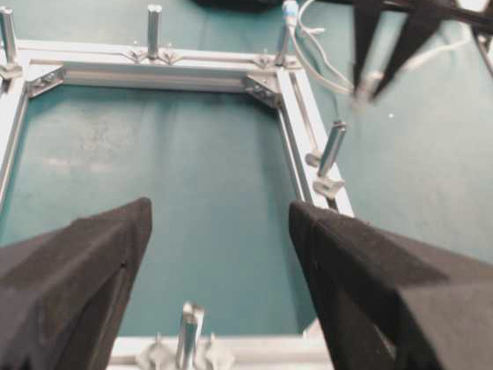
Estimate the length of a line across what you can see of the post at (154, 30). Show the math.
Actual span ≈ 5.5 cm
Edges: (153, 58), (155, 4)
Span in pixels = √((155 - 153)² + (58 - 4)²) = 54 px
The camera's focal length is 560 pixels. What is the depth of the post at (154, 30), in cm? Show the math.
Depth = focal length × actual span / span in pixels = 560 × 5.5 / 54 = 57.0 cm
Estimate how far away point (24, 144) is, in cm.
49.9
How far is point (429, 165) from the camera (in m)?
0.541
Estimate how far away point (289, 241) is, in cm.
45.2
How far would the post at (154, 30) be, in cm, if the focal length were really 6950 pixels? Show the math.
Depth = focal length × actual span / span in pixels = 6950 × 5.5 / 54 = 707.9 cm
